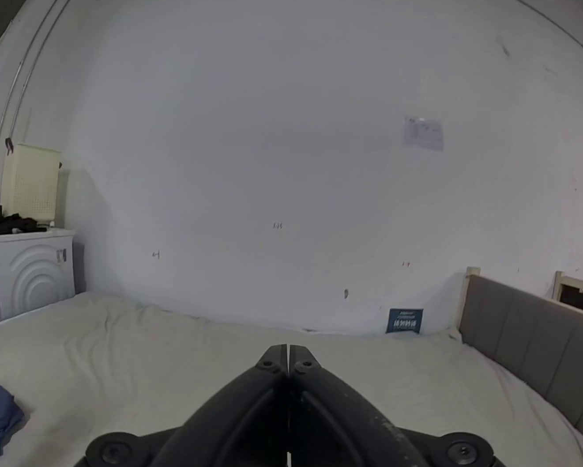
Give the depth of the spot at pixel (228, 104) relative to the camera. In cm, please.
113
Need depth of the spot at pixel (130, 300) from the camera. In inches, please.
44
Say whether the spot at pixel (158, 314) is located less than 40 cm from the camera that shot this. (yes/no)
No
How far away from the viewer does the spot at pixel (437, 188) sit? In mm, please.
1055
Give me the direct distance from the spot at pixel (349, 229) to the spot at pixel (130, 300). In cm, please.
116
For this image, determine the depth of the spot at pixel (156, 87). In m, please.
1.17
